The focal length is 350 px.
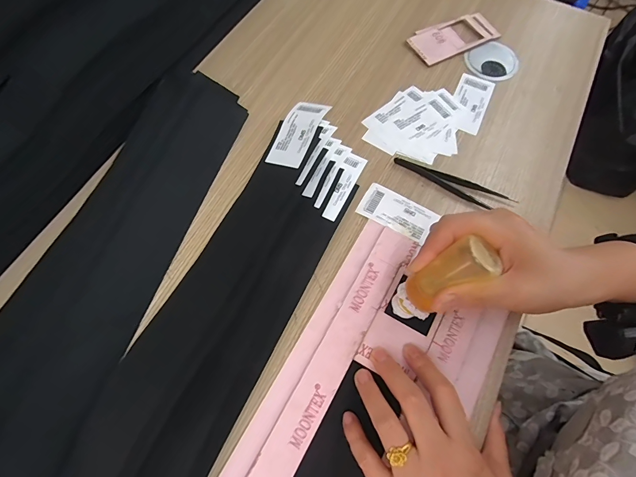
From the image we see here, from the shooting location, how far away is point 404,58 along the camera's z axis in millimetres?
429

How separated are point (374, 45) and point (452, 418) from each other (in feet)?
1.364

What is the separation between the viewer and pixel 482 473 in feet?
0.752

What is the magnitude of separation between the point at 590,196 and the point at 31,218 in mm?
1492

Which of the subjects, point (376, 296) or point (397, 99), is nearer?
point (376, 296)

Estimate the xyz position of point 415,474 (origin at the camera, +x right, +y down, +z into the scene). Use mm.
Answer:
(64, 153, 226)

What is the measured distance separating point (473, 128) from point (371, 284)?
22.0 cm

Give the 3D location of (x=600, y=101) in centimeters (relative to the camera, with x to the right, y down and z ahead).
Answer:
(90.7, -44.0, 111.4)

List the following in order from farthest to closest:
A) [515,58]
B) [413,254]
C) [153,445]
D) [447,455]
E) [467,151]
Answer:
[515,58] → [467,151] → [413,254] → [153,445] → [447,455]

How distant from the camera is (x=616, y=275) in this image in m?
0.263

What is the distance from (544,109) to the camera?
0.403 metres

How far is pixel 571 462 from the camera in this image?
241mm

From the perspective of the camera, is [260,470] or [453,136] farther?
[453,136]

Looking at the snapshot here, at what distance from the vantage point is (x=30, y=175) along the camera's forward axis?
38.2 centimetres

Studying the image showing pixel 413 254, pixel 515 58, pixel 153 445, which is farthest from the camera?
pixel 515 58

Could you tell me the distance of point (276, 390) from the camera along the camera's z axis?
0.280 metres

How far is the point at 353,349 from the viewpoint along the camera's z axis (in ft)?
0.950

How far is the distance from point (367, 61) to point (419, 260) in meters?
0.284

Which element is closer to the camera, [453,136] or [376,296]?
[376,296]

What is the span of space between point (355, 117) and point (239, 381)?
0.292m

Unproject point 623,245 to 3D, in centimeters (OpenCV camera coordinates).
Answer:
(25.3, 0.6, 28.7)

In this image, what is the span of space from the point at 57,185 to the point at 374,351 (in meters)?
0.387

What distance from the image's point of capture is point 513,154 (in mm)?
375
